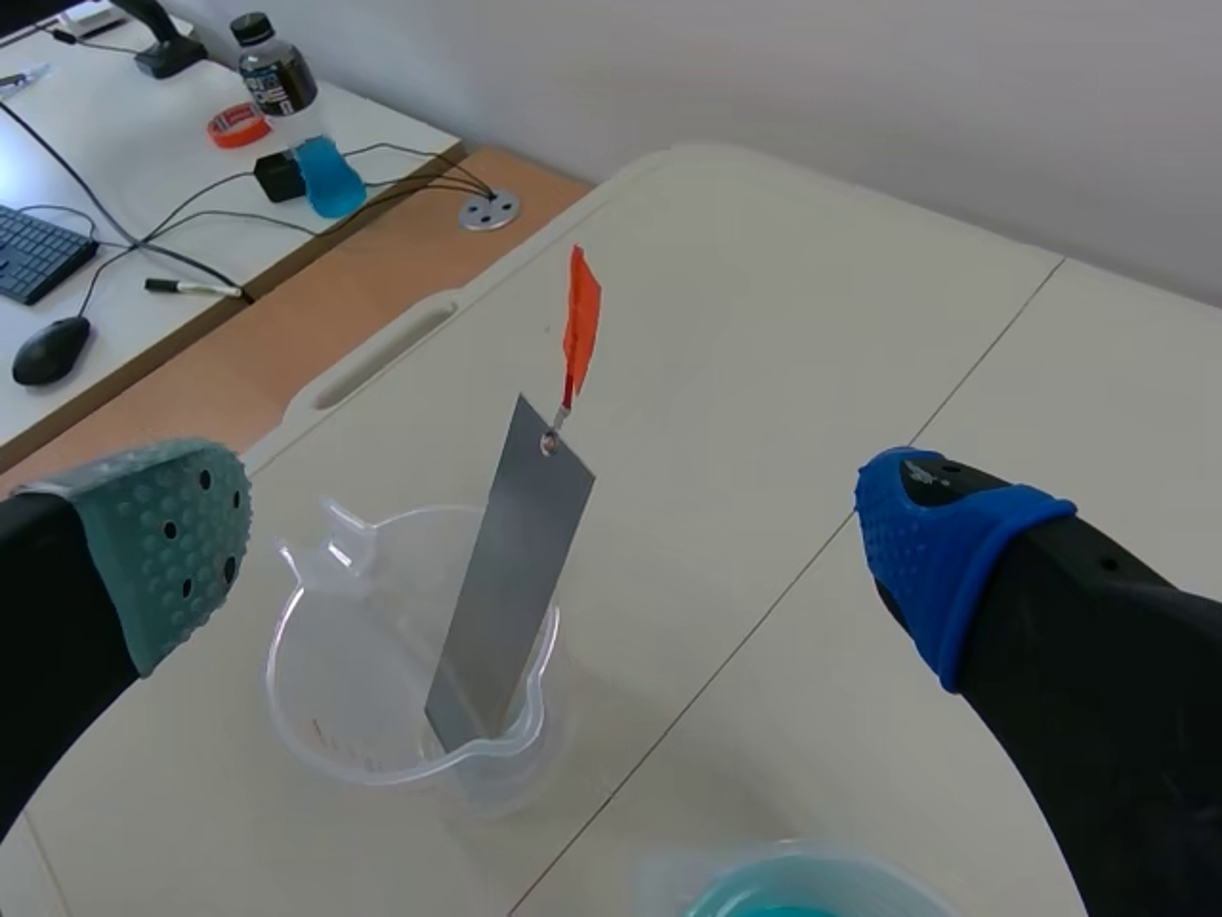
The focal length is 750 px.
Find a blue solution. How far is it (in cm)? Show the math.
Position in the image: (333, 182)
Edge pixels: (306, 188), (350, 166)
Size in pixels = sqrt((350 - 306)**2 + (188 - 166)**2) = 49 px
Actual size ~ 6.0 cm
Distance from the camera = focal length * actual size / size in pixels = 750 * 6.0 / 49 = 91.8 cm
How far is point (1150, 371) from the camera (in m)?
0.352
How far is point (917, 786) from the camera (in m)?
0.264
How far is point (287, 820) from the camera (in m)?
0.288
